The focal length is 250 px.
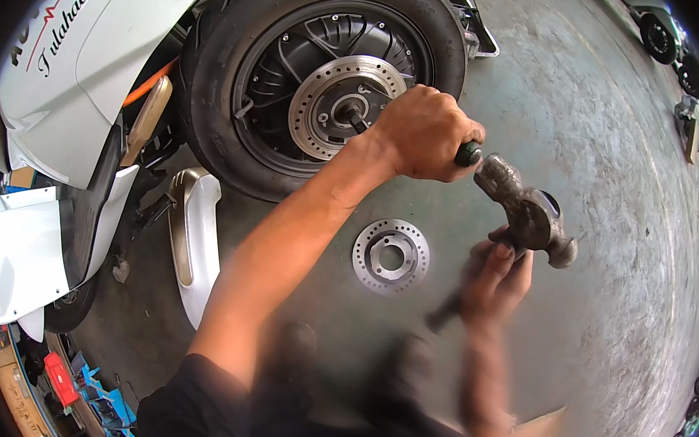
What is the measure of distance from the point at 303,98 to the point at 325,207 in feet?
0.518

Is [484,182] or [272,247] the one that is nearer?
[484,182]

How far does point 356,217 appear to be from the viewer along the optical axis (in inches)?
23.17

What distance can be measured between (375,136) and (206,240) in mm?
543

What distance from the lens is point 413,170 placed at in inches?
9.09

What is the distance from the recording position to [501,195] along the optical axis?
0.589ft

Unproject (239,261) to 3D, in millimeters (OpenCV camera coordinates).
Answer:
(-109, 41, 230)

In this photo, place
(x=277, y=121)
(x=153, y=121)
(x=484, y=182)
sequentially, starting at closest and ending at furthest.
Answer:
1. (x=484, y=182)
2. (x=153, y=121)
3. (x=277, y=121)

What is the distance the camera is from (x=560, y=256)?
14.0 cm

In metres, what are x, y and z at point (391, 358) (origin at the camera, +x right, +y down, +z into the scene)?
(0.100, 0.334, 0.533)

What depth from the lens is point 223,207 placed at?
63.5 cm

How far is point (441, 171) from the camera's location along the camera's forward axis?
221mm

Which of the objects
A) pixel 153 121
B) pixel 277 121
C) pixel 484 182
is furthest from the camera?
pixel 277 121

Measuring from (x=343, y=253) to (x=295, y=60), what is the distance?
16.56 inches

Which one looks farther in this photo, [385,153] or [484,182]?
[385,153]

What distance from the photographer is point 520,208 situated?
16.4 cm

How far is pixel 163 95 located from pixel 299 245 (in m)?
0.237

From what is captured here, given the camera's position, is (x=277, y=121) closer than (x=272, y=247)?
No

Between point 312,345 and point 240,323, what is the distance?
369mm

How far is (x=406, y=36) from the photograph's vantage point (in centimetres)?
30.4

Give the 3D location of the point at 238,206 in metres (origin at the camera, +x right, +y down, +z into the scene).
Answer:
(-0.298, -0.035, 0.638)

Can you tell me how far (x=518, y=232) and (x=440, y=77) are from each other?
0.314 m

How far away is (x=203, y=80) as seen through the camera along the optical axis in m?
0.229
